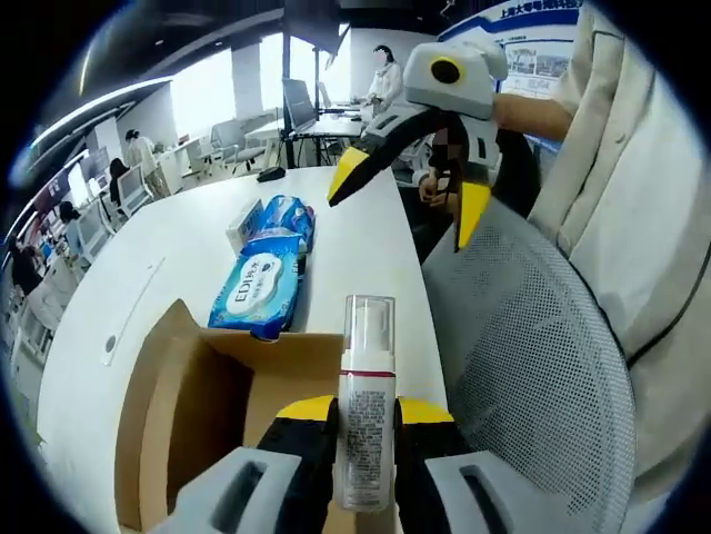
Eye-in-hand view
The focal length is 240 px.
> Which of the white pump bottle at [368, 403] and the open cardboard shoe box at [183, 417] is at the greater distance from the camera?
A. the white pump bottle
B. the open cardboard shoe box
B.
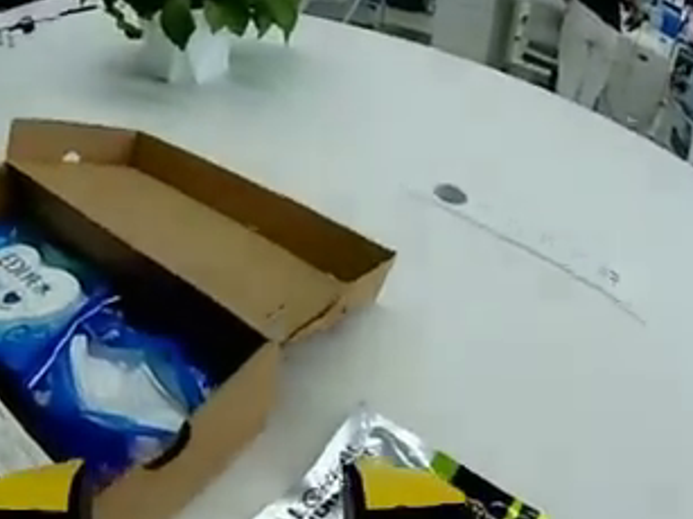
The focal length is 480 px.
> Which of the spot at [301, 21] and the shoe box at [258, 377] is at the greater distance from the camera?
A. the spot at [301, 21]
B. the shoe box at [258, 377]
A.
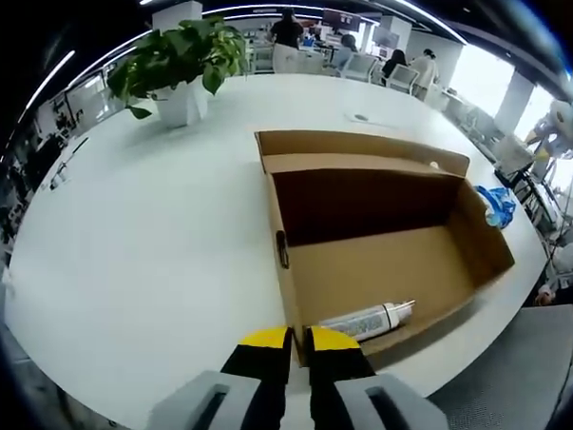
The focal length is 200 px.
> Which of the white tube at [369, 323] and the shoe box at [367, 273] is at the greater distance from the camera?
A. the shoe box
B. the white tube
A.
